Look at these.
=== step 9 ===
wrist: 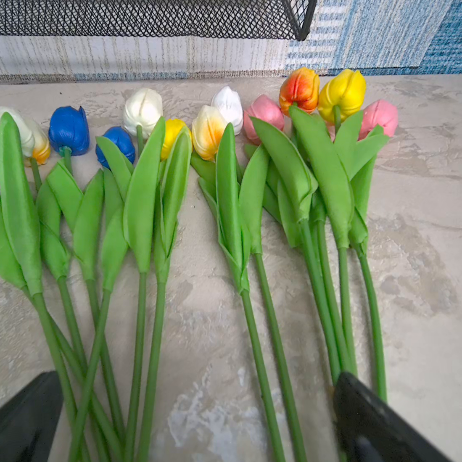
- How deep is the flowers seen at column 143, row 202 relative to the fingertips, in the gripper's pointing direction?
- About 120 mm.
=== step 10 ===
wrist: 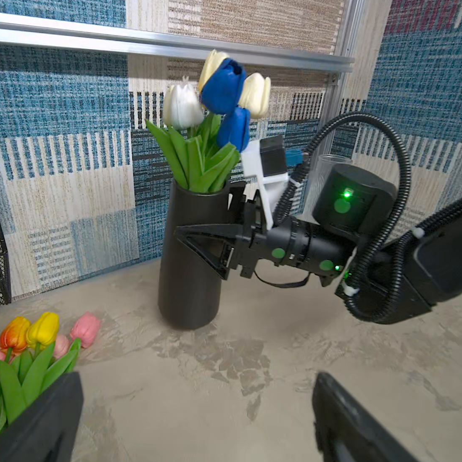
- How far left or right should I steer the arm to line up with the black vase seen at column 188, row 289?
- 5 mm left.
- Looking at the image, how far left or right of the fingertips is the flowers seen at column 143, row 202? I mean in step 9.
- 33 mm left.
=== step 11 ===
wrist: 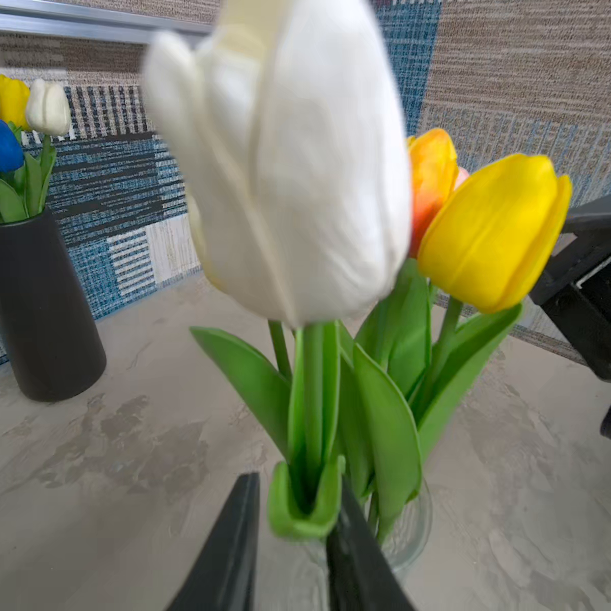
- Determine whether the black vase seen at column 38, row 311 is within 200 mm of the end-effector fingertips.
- No.
